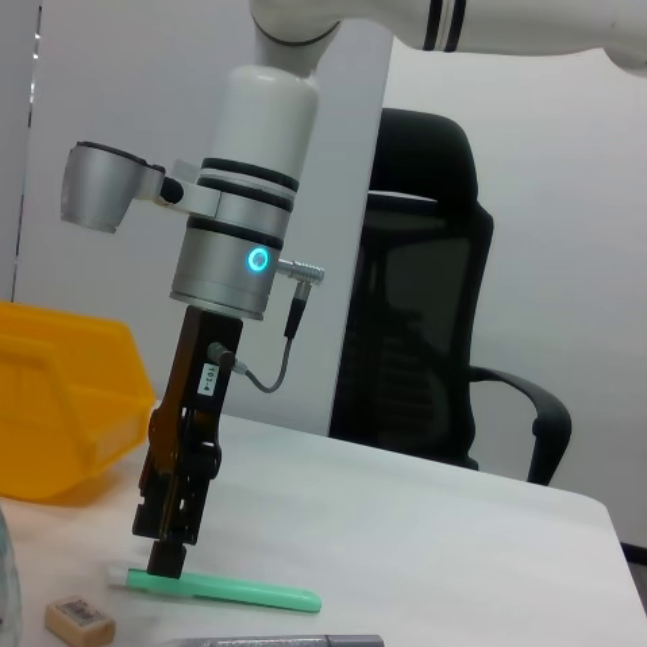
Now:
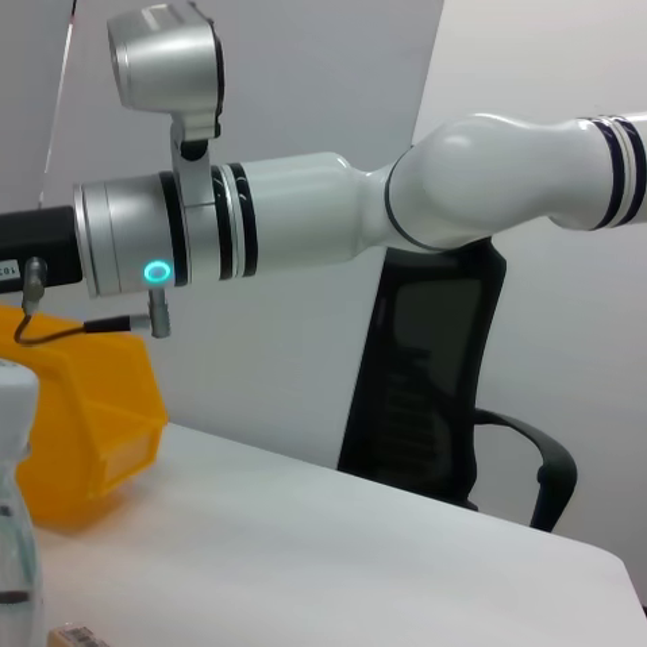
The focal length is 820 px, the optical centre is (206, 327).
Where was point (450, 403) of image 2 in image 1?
[444, 362]
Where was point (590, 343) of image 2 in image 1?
[583, 294]
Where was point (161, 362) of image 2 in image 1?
[151, 343]
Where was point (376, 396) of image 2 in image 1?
[371, 360]
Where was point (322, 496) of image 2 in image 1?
[311, 462]
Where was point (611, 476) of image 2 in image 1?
[610, 423]
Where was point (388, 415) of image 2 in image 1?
[384, 378]
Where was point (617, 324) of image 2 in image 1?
[609, 273]
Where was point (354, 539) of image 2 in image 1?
[342, 501]
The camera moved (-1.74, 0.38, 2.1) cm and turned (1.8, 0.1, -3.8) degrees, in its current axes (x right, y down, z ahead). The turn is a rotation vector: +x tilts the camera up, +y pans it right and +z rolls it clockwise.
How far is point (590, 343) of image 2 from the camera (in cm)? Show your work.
Match in image 1: (583, 294)
Lens distortion: small
Corrected for the turn = (583, 294) rotated by (-1.8, -0.1, 3.8) degrees = (582, 345)
Disparity in x = 582 − 590 = -8 px, too small to triangulate
Depth by eye ≈ 239.4 cm
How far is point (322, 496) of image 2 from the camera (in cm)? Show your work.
Match in image 1: (311, 462)
Lens distortion: small
Corrected for the turn = (311, 462) rotated by (-1.8, -0.1, 3.8) degrees = (300, 495)
Disparity in x = 300 − 322 = -22 px
Pixels from centre = 300 − 206 = 94 px
Depth = (focal length × move right − pixels from centre × move ahead) / disparity = (820 × (-1.74) − 94 × 2.1) / (-22) = (-1426.8 − 197.4) / (-22) = -1624.2 / (-22) = 73.8 cm
